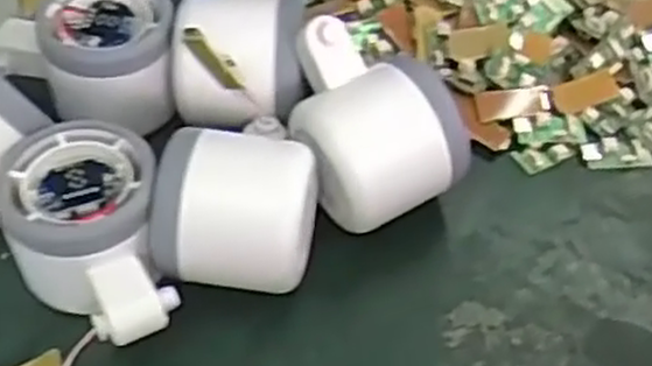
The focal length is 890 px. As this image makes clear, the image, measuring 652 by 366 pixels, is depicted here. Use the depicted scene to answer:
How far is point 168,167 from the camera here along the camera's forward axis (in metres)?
0.322

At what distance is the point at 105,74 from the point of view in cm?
37.8

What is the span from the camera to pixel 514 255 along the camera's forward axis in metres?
0.369

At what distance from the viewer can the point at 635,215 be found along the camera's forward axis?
0.382 metres

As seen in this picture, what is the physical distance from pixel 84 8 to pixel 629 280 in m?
0.256

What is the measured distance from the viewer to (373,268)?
0.362m

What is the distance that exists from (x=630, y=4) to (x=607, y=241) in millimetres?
142

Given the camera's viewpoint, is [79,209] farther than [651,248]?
No

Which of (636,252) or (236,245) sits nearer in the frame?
(236,245)

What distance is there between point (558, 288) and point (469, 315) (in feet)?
0.126

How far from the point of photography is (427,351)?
34.0cm

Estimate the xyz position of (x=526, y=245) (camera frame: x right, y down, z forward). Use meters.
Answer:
(0.084, 0.026, 0.373)

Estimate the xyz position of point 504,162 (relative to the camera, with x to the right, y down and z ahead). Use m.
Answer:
(0.081, -0.009, 0.403)

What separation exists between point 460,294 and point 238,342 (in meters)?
0.091

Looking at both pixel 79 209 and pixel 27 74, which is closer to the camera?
pixel 79 209

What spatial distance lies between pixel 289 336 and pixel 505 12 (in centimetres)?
20.0

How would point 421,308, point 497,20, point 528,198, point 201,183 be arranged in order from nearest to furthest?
point 201,183 < point 421,308 < point 528,198 < point 497,20

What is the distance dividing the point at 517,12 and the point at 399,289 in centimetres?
16.2

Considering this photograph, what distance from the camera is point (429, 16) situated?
434mm

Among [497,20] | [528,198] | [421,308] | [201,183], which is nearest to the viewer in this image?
[201,183]

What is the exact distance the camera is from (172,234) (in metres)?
0.321

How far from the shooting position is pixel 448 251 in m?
0.371

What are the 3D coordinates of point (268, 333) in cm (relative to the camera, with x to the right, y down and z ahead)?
(-2.2, 5.8, 34.0)
